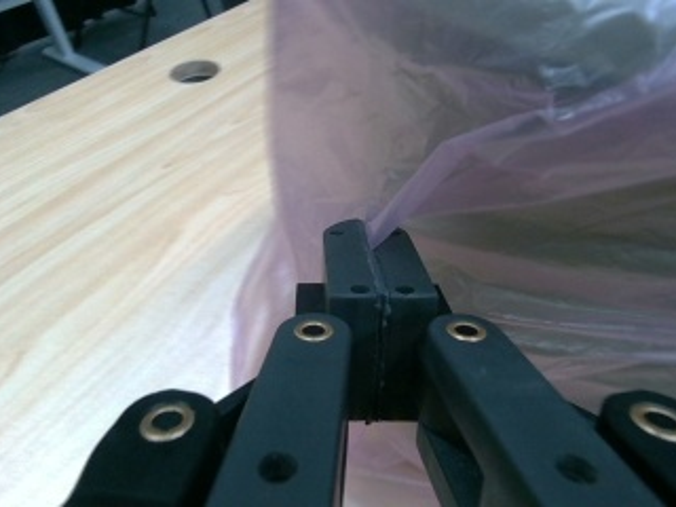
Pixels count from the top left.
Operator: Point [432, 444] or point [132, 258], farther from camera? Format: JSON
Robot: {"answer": "point [132, 258]"}
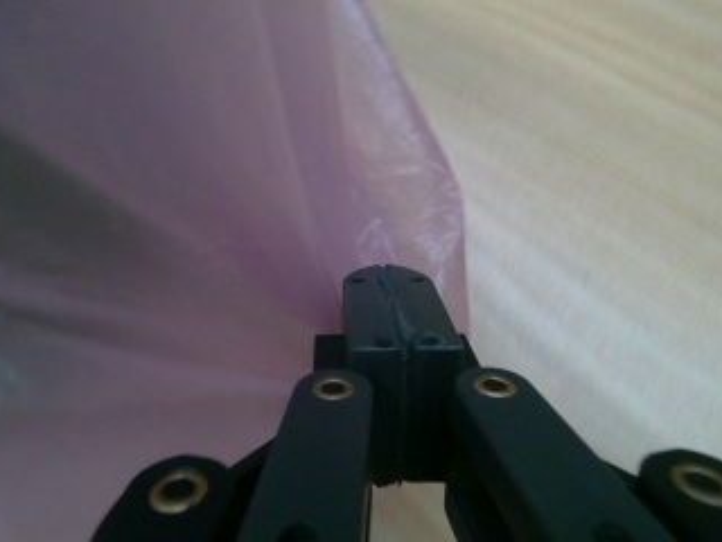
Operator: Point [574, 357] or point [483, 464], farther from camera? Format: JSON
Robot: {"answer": "point [574, 357]"}
